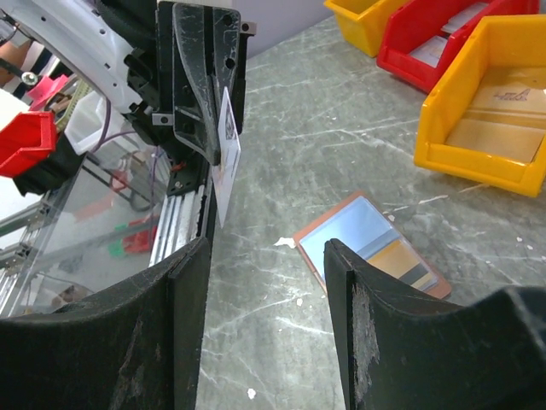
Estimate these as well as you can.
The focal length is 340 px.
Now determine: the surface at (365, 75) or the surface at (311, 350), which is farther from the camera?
the surface at (365, 75)
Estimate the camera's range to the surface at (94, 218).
about 76.4 centimetres
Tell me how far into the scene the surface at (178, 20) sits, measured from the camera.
about 24.2 centimetres
